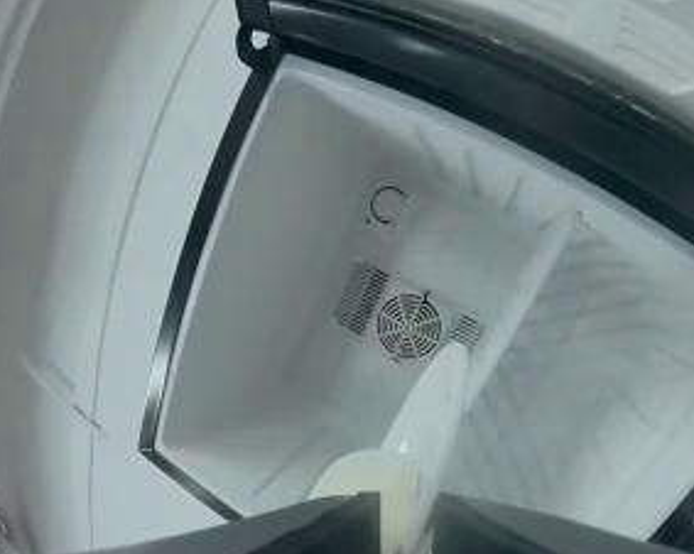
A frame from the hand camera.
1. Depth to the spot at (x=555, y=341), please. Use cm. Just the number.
37.8
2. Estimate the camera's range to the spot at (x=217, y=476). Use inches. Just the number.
12.9
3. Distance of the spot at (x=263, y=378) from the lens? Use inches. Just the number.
18.4
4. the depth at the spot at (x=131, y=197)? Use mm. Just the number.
1207
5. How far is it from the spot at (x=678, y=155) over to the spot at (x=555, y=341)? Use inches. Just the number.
11.4
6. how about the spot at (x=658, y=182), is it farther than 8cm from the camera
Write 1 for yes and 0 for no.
1
